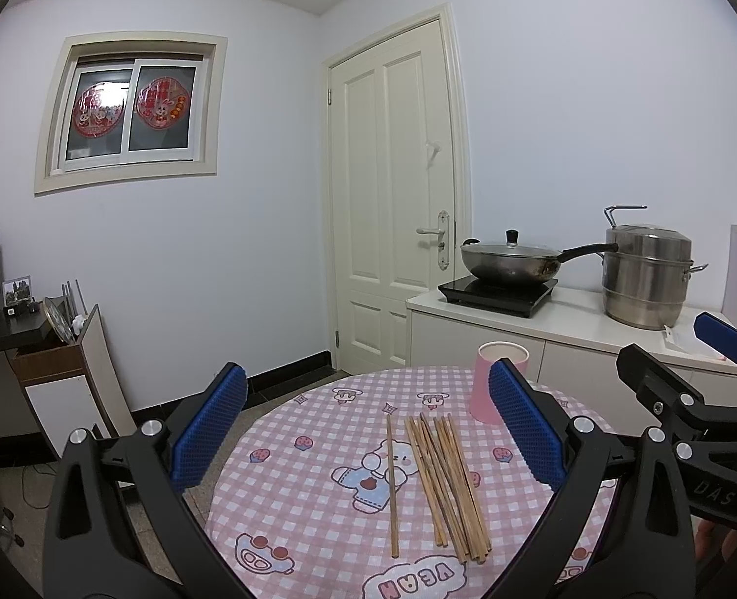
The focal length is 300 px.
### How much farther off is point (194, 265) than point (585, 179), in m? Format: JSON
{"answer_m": 0.58}

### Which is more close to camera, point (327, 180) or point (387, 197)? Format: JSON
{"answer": "point (387, 197)"}

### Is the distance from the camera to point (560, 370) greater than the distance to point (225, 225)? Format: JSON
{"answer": false}

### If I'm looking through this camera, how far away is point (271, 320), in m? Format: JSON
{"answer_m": 1.74}

